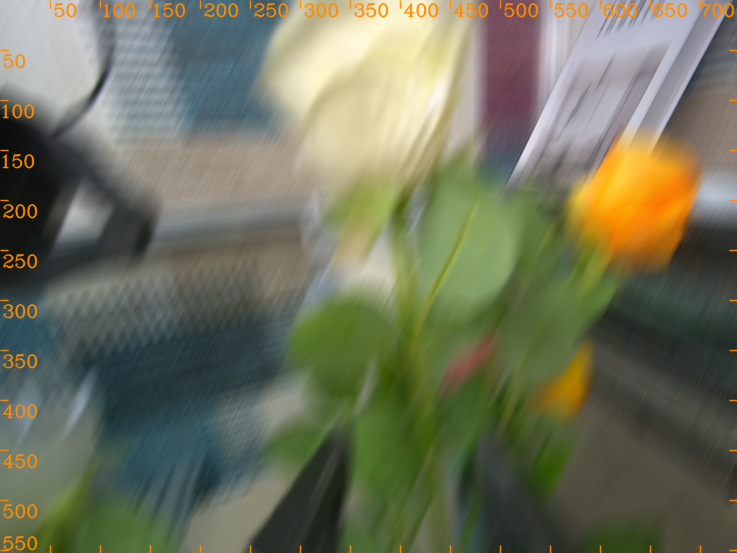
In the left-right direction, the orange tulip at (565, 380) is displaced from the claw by 87 mm to the right.
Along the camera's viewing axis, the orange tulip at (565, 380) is 182 mm out.
